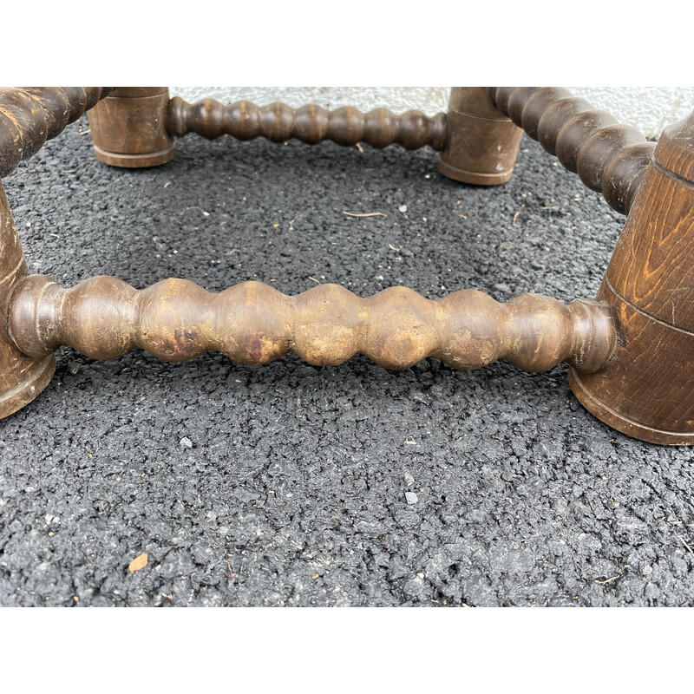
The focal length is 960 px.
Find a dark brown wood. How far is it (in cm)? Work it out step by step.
Pixel: (308, 323)
Edge pixels: (13, 314), (616, 336)
Size in pixels = sqrt((616 - 13)^2 + (336 - 314)^2) = 603 px
True size: about 33.0 cm
Distance from the camera = focal length * true size / size in pixels = 960 * 33.0 / 603 = 52.5 cm
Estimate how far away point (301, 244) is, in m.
0.697
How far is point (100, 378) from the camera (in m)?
0.563
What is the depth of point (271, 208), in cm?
73.8
